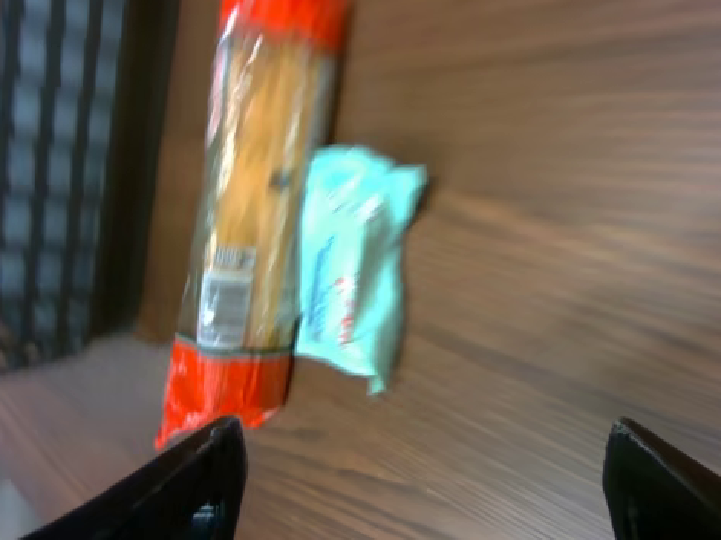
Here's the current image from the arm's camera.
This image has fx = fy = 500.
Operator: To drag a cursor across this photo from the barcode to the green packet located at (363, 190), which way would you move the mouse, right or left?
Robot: right
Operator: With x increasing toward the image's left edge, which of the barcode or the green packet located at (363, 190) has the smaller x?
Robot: the green packet
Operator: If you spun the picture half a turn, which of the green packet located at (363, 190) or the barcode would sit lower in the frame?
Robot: the green packet
